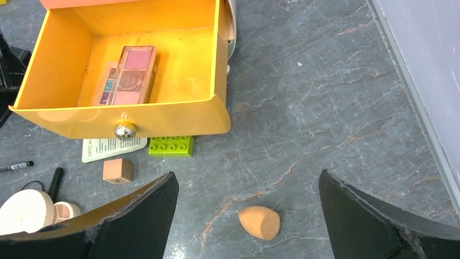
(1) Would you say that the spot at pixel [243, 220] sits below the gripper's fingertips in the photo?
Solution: Yes.
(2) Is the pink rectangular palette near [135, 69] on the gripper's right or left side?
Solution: Looks like left.
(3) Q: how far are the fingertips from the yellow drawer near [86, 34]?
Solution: 36.3 cm in a straight line.
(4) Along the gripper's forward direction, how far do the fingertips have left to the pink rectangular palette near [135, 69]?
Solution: Looks like 21.2 cm.
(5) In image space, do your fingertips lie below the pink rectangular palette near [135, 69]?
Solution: Yes.
